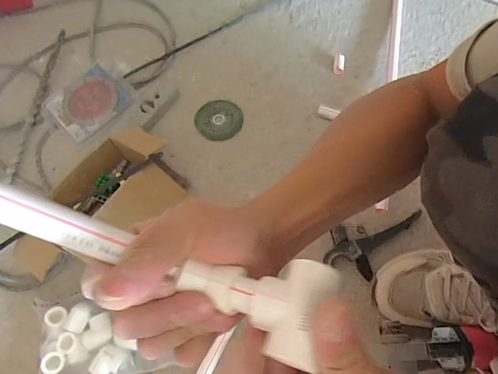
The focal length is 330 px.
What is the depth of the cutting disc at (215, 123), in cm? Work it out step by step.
Opposite edges: (193, 120), (243, 120)
Actual span: about 9.9 cm
Span in pixels = 243 - 193 = 50 px
Depth = focal length * actual span / span in pixels = 330 * 9.9 / 50 = 65.3 cm
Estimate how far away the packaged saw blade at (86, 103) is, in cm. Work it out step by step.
Opposite edges: (62, 127), (123, 80)
Actual span: about 15.5 cm
Span in pixels = sqrt((123 - 62)^2 + (127 - 80)^2) = 77 px
Depth = focal length * actual span / span in pixels = 330 * 15.5 / 77 = 66.4 cm
